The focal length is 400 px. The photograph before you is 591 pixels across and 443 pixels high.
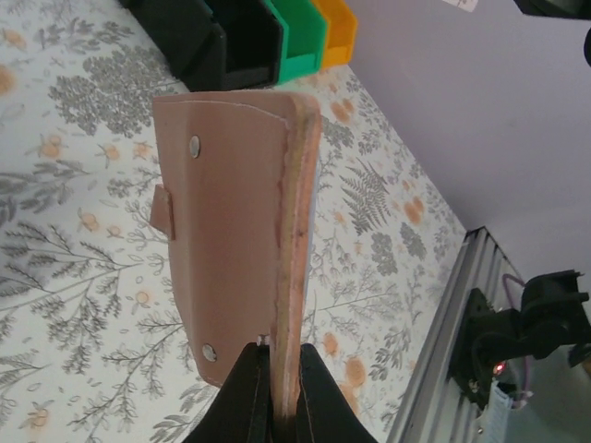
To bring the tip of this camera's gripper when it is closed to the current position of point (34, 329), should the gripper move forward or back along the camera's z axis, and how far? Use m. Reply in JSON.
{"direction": "forward", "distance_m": 0.136}

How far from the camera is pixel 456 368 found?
512mm

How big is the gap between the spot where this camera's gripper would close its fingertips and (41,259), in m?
0.225

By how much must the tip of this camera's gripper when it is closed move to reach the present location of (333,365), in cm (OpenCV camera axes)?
(4.0, 10.3, 29.0)

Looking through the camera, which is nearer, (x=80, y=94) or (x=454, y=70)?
(x=80, y=94)

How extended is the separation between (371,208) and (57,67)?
407 mm

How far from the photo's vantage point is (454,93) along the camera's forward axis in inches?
29.58

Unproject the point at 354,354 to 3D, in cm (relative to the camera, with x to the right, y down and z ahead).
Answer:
(5.9, 13.6, 41.2)

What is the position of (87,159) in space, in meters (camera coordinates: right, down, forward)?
(-0.164, -0.049, 0.305)

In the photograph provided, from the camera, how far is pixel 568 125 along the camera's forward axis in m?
0.693

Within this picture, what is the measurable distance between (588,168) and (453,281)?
0.319 meters

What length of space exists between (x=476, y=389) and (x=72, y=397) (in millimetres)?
472

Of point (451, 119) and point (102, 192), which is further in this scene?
point (451, 119)

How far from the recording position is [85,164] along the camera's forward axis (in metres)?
0.301

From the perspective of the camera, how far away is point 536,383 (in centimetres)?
66.0

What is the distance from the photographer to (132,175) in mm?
326

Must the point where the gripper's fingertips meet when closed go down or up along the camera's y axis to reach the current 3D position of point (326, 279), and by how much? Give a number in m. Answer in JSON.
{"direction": "down", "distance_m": 0.028}

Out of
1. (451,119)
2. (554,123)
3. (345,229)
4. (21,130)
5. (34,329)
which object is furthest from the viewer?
(451,119)

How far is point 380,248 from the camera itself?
0.537m

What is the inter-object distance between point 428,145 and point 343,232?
41.2 cm

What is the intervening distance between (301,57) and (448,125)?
14.90 inches

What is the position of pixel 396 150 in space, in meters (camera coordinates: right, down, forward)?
(0.178, -0.125, 0.718)

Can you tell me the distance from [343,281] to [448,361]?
0.634ft

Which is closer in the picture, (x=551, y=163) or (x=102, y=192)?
(x=102, y=192)

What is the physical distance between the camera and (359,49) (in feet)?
2.612

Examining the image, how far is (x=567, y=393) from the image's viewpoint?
0.725m

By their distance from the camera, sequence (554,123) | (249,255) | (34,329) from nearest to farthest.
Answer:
(249,255), (34,329), (554,123)
